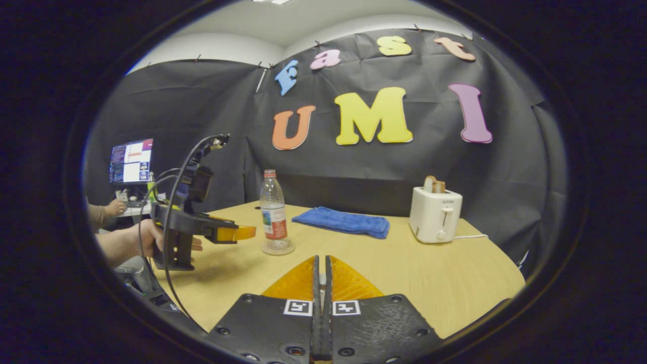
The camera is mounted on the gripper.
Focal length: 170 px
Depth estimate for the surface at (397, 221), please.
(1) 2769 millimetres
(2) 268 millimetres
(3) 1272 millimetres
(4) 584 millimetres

4

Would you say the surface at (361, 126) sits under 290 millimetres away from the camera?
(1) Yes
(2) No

2

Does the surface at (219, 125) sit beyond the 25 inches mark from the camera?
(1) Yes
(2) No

1

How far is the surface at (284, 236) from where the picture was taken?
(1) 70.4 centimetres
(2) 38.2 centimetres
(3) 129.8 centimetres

2

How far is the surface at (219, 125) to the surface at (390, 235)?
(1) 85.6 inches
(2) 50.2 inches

2

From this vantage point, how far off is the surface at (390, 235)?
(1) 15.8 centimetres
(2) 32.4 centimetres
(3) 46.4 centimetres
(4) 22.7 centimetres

3

